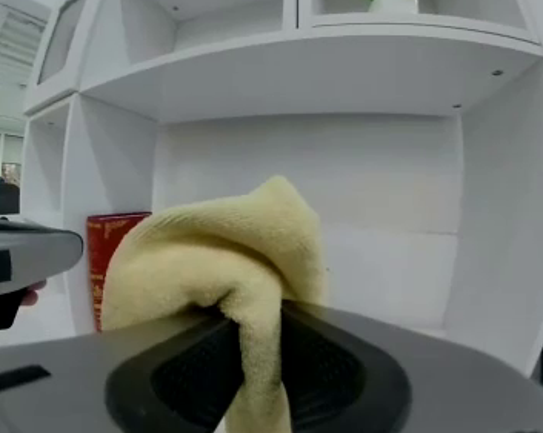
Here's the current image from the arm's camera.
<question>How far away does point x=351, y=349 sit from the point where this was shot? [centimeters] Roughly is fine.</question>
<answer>7</answer>
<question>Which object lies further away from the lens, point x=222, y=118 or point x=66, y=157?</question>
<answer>point x=222, y=118</answer>
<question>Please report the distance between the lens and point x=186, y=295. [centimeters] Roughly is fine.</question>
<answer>9</answer>
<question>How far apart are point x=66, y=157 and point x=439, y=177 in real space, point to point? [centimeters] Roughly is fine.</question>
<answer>69</answer>
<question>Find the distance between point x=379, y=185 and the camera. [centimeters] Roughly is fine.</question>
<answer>43</answer>
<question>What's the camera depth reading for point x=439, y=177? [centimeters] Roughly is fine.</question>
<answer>39</answer>
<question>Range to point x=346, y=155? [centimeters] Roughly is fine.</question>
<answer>44</answer>
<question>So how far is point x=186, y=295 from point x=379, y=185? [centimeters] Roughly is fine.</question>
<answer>43</answer>
